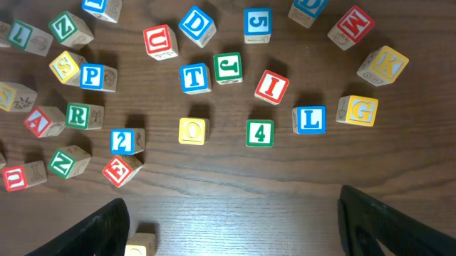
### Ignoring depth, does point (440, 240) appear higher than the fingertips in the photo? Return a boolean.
False.

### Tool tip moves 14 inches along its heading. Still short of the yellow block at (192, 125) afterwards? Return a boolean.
false

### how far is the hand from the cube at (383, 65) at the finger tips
9.8 inches in a straight line.

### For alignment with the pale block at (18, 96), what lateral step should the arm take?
Close to 10.5 inches left.

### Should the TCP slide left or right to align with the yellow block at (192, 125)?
Left.

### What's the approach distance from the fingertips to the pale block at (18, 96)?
Roughly 8.2 inches ahead of the tips.

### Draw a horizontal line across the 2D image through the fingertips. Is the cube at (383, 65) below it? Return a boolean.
False.

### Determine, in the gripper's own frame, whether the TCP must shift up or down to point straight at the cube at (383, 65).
To aim directly at the cube at (383, 65), the end effector must shift, in its own frame, up.

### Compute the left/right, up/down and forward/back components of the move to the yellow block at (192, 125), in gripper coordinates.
It's 1.5 inches left, 1.5 inches down and 6.8 inches forward in the gripper's frame.

